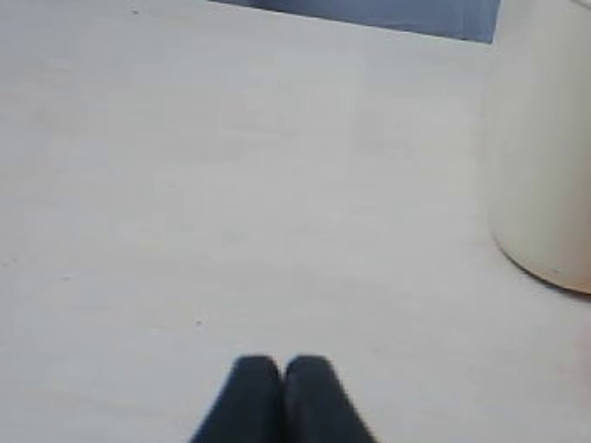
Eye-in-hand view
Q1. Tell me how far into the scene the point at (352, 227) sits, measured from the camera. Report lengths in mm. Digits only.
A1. 470

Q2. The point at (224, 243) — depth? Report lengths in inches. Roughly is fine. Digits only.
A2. 17

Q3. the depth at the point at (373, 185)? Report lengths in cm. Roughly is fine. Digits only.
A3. 51

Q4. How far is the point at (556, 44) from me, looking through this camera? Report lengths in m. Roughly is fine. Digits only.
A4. 0.39

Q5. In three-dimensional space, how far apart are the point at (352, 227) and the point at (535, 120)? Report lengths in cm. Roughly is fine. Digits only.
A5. 11

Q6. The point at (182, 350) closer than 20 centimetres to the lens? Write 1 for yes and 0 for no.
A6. 0

